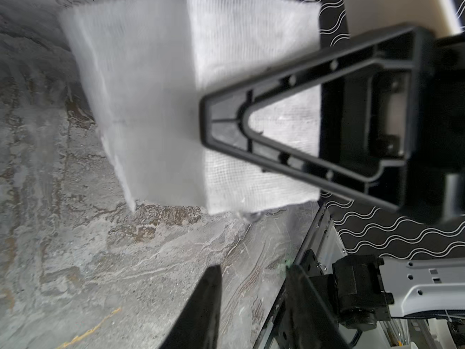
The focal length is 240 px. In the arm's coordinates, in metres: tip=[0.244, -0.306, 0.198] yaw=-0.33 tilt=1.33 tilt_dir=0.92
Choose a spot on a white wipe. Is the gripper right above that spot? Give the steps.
White wipe: pixel (168, 44)
Spot straight below the gripper: (68, 320)
Error right in the image ≈ -0.069 m (as if seen from straight overhead; perspective puts the point's pixel right of the landing spot)
Error up in the image ≈ 0.050 m
Image right, in the arm's axes = (cos(yaw), sin(yaw)) = (cos(-0.33), sin(-0.33)) = (0.946, -0.324)
Image up, in the arm's axes = (-sin(yaw), cos(yaw)) = (0.324, 0.946)
Move = error right · image right + error up · image up = -0.069 · (0.946, -0.324) + 0.050 · (0.324, 0.946) = (-0.049, 0.070) m
New position = tip + move = (0.244, -0.306) + (-0.049, 0.070) = (0.195, -0.236) m
Distance to move = √((-0.049)² + 0.070²) = 0.085 m
Lined up (within 0.02 m)? 0.085 ≥ 0.02, so no
